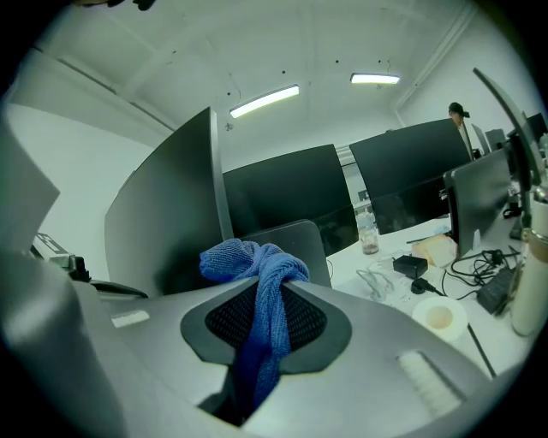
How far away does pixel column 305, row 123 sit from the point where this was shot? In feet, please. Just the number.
9.3
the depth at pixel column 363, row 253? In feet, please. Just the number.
1.7
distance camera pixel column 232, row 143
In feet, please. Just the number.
10.5
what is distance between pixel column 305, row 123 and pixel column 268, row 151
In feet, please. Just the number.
4.0
